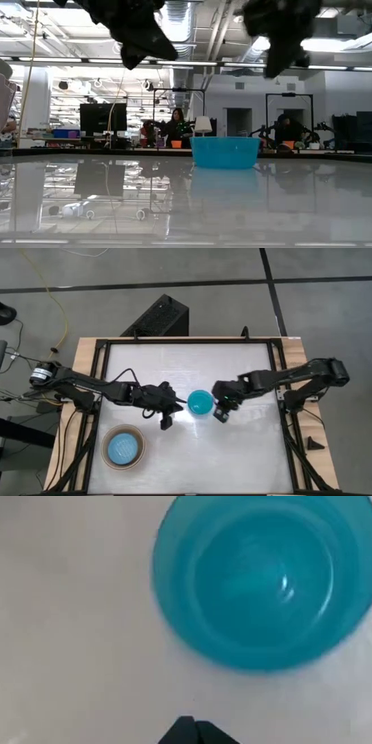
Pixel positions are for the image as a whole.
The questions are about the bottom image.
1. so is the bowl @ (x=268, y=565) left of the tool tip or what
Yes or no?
No.
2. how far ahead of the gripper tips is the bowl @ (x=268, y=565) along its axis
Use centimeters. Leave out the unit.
15.0
